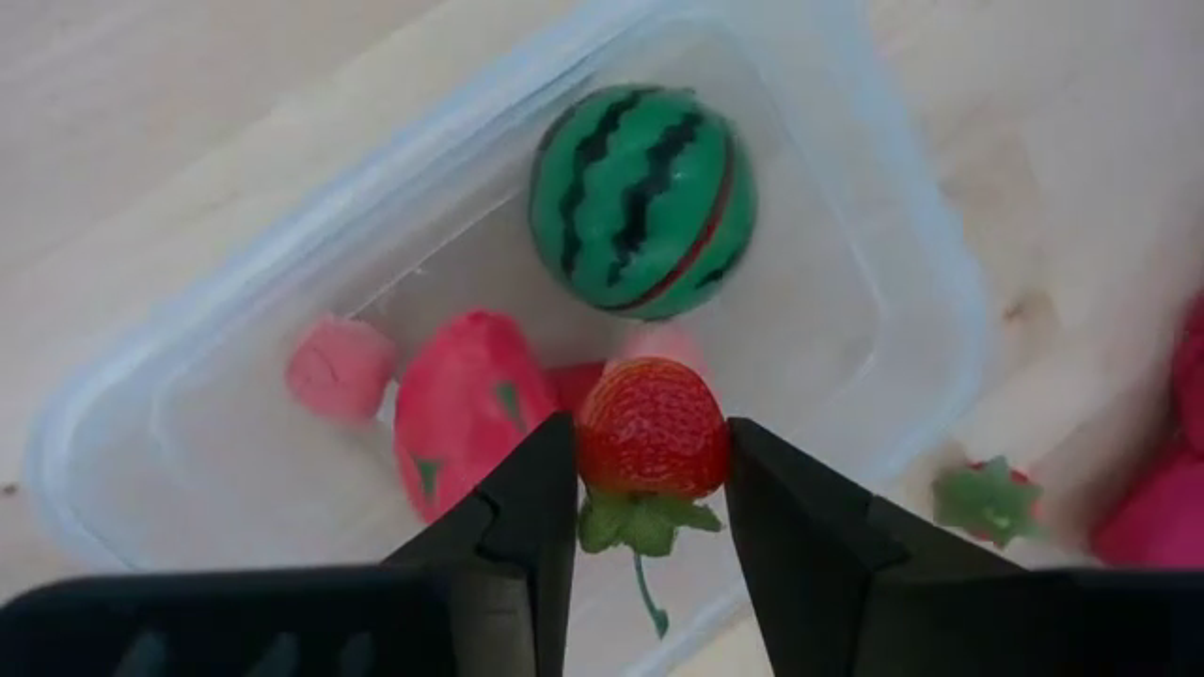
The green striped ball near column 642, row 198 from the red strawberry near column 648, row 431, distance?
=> 6 cm.
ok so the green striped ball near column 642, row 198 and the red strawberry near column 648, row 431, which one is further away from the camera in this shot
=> The green striped ball.
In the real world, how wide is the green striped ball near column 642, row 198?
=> 6 cm.
